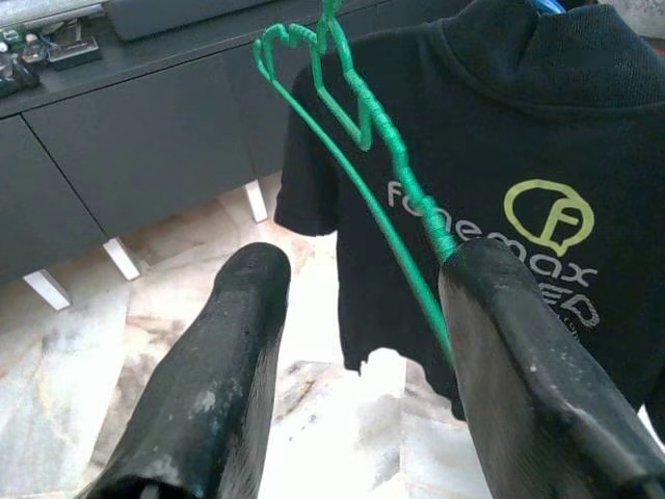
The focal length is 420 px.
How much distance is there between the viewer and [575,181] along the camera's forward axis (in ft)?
0.961

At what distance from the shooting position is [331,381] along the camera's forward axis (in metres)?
0.905

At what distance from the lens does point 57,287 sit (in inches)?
42.47

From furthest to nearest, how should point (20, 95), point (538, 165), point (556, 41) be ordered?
point (20, 95) > point (538, 165) > point (556, 41)

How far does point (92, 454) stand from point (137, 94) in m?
0.735

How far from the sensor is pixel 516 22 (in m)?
0.248

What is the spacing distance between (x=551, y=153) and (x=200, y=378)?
0.968ft

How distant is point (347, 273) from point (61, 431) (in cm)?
78.4

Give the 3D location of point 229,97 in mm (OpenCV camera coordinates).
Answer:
(-224, -325, 898)

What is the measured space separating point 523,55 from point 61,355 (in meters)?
1.171

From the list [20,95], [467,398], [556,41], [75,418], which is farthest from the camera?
[75,418]

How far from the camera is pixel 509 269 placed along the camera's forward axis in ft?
0.266

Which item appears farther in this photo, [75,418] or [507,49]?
[75,418]

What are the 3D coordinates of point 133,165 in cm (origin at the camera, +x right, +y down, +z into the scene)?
(-42.8, -17.7, 89.4)

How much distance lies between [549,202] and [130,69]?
0.791 metres

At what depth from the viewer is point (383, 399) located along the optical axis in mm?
864

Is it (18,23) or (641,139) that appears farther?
(18,23)

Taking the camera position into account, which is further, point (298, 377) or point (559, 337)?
point (298, 377)

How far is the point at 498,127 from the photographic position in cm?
29.1

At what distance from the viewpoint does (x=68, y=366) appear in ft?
3.296

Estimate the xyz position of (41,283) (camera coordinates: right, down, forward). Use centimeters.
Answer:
(-72.8, 8.6, 103.5)

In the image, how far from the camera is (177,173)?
37.26 inches

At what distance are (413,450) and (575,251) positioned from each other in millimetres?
595
